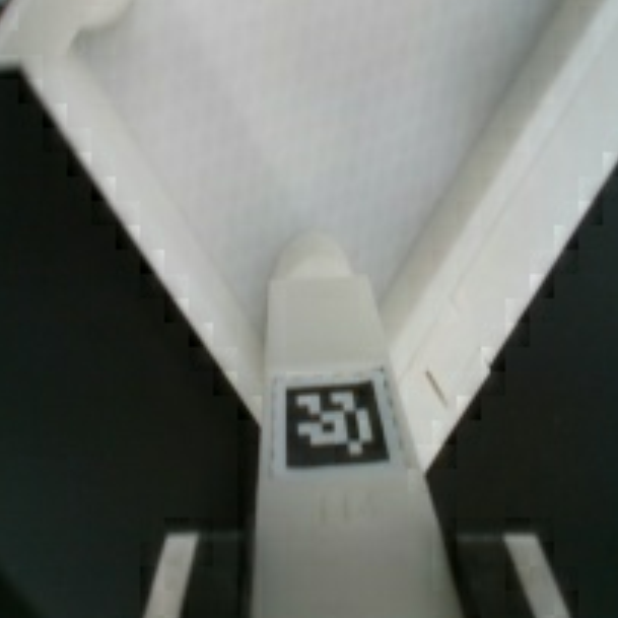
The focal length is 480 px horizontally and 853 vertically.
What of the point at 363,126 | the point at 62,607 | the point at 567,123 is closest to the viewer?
the point at 567,123

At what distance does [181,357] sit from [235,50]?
0.068 metres

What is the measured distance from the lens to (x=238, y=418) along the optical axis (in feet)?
0.627

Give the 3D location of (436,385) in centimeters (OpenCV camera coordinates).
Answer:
(4.4, 1.5, 16.5)

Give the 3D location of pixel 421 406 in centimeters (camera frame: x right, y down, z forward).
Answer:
(3.9, 1.9, 16.6)

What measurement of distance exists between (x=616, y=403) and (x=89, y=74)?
219 millimetres

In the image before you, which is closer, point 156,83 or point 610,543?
point 156,83

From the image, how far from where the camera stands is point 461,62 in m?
0.174

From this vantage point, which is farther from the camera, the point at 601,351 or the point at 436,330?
the point at 601,351

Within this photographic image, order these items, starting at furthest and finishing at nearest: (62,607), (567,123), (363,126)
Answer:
(62,607), (363,126), (567,123)

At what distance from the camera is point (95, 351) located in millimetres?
182

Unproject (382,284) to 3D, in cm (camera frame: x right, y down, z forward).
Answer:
(2.8, -0.5, 18.5)

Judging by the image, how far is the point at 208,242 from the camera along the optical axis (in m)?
0.177

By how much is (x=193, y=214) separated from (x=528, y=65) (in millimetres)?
124

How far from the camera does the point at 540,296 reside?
19.3 centimetres

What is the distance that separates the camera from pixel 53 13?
0.119m

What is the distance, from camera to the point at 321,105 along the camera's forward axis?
0.565ft

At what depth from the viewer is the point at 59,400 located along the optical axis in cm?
18.4

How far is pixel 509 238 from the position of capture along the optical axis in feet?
0.522

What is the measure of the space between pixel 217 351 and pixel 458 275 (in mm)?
82

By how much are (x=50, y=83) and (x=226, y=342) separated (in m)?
0.067

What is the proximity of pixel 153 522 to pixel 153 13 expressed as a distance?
11.0 cm
